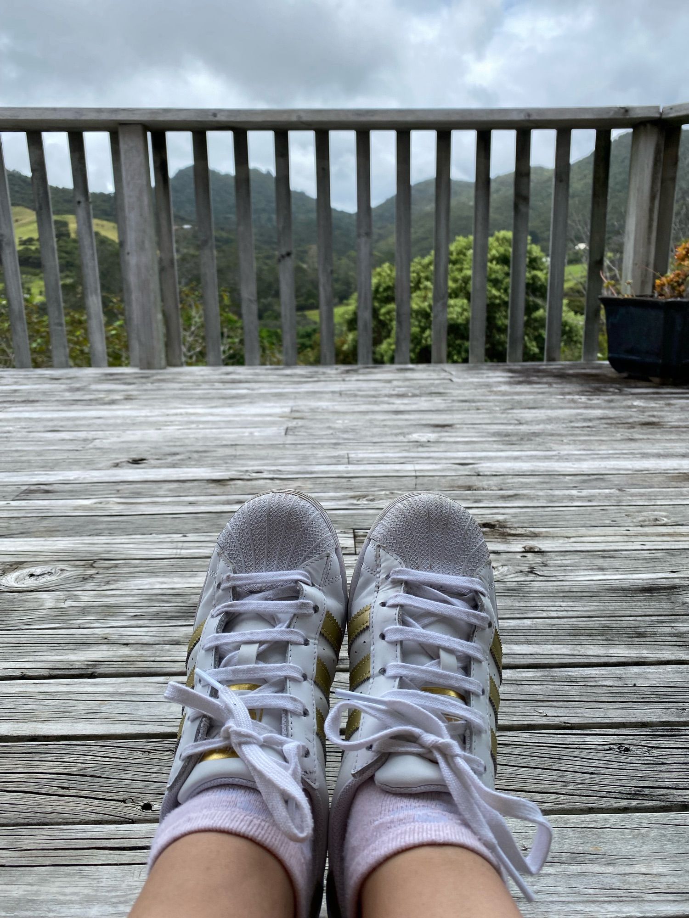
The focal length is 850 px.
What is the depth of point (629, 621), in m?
0.60
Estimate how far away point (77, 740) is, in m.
0.52
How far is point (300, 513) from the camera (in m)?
0.58
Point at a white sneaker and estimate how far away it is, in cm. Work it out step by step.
Location: (428, 676)
Edges: (409, 496), (527, 897)
Apparent size = sqrt((527 - 409)^2 + (897 - 496)^2) = 418 px
True size: about 25.2 cm
Depth = focal length * true size / apparent size = 850 * 25.2 / 418 = 51.2 cm
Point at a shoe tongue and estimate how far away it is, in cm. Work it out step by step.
Location: (408, 762)
Edges: (404, 791), (446, 618)
Apparent size = sqrt((446 - 404)^2 + (791 - 618)^2) = 178 px
True size: about 9.6 cm
Depth = focal length * true size / apparent size = 850 * 9.6 / 178 = 45.8 cm
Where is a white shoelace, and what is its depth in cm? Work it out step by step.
Location: (432, 713)
Edges: (391, 573), (529, 900)
Apparent size = sqrt((529 - 391)^2 + (900 - 573)^2) = 355 px
True size: about 19.8 cm
Depth = focal length * true size / apparent size = 850 * 19.8 / 355 = 47.4 cm
